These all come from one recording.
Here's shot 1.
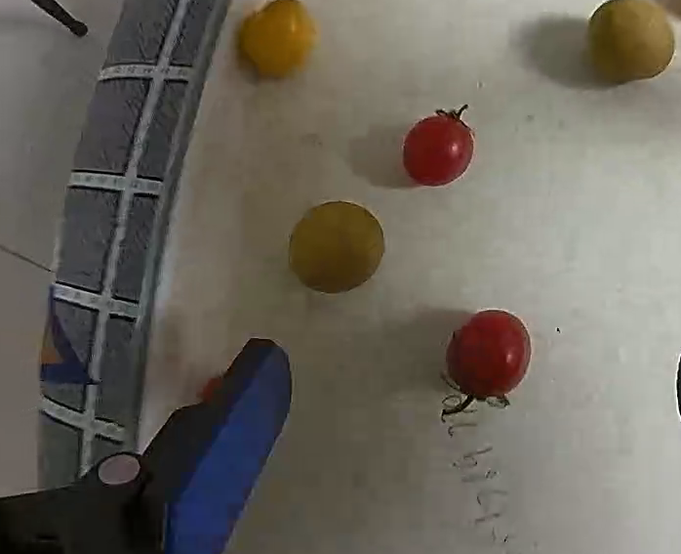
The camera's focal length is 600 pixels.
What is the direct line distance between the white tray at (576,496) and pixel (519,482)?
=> 1.7cm
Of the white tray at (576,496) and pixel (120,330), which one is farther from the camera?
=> pixel (120,330)
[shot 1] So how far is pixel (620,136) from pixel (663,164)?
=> 1.6cm
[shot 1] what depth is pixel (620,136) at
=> 16.7cm
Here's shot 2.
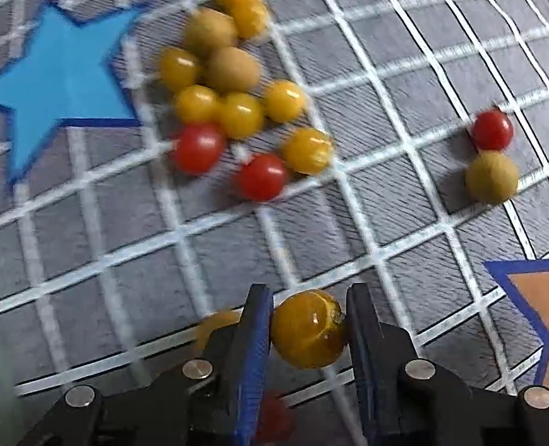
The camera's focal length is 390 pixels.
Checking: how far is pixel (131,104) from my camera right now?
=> 18.7cm
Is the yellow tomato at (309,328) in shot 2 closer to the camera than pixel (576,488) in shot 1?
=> yes
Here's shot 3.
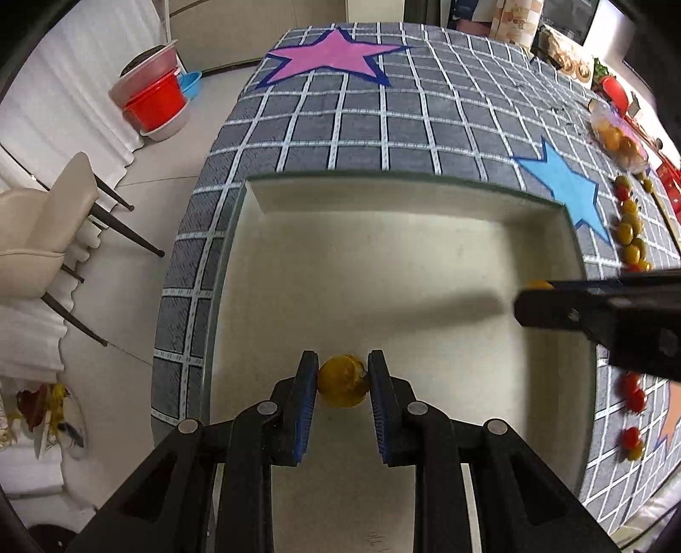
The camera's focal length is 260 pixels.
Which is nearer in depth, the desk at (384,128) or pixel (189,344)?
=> pixel (189,344)
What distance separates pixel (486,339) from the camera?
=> 13.4cm
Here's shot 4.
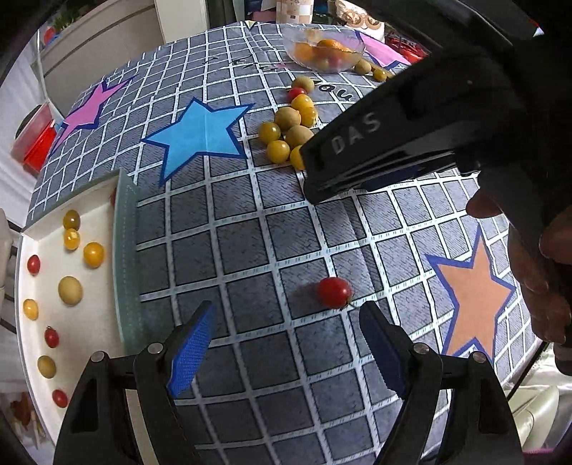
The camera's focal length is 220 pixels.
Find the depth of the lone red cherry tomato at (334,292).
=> 13.6cm
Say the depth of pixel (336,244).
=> 16.6cm
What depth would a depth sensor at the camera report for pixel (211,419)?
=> 11.8cm
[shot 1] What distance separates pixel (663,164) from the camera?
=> 16.3cm
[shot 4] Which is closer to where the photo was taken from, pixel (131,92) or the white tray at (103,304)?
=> the white tray at (103,304)
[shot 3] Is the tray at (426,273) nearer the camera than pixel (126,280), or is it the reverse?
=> the tray at (426,273)
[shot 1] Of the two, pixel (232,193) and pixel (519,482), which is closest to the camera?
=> pixel (519,482)
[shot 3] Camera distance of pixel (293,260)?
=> 15.5cm
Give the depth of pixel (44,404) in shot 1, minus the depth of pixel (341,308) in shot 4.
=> 7.3cm
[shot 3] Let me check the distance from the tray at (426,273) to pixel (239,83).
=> 169.6cm
